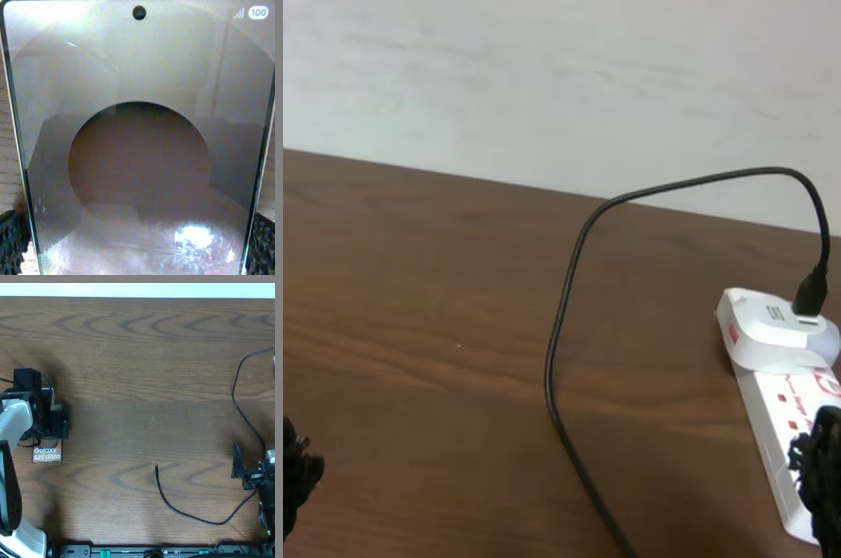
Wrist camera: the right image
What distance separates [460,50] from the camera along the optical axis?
1.780ft

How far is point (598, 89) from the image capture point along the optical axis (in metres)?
0.554

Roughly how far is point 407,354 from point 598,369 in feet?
0.432

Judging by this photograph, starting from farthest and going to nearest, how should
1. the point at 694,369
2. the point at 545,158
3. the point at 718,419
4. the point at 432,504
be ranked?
the point at 545,158, the point at 694,369, the point at 718,419, the point at 432,504

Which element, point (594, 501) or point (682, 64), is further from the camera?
point (682, 64)

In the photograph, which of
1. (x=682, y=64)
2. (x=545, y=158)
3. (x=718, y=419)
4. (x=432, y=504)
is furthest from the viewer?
(x=545, y=158)

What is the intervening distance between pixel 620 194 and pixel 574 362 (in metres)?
0.311

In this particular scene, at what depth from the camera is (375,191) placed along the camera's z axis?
547mm

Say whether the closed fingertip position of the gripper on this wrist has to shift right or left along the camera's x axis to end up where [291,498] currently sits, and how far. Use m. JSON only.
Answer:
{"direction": "left", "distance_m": 0.042}

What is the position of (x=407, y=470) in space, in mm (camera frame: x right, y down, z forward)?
(-83, 102, 265)

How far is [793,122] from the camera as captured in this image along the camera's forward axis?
55.8cm

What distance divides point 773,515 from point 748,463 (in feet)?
0.104

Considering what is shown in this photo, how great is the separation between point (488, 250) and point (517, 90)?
0.206 m

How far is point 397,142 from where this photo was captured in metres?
0.599

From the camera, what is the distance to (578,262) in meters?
0.472

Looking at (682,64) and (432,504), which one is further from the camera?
(682,64)

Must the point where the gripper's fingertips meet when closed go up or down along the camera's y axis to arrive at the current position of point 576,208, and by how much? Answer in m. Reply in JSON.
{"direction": "up", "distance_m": 0.114}

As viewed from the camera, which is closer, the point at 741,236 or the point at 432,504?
the point at 432,504

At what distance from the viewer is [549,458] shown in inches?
11.21

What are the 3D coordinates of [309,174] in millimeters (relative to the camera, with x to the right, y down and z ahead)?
(-288, -119, 561)

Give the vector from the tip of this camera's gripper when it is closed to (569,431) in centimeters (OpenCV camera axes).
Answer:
(0.8, 5.8, 20.9)

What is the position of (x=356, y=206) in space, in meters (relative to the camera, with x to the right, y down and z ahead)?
(-0.212, -0.074, 0.509)

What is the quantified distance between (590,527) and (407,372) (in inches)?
5.91

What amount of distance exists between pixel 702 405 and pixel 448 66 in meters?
0.443

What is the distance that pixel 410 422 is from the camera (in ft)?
0.958

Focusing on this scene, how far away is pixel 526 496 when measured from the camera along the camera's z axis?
0.263 meters

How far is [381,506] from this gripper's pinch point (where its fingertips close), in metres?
0.192
